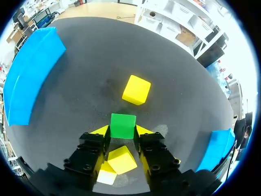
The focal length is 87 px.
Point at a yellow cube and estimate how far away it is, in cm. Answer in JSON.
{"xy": [136, 90], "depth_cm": 10.7}
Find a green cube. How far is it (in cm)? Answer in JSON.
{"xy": [123, 125], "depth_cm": 9.9}
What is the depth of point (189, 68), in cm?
16.3
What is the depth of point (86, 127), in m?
0.118
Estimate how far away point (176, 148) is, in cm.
11.7
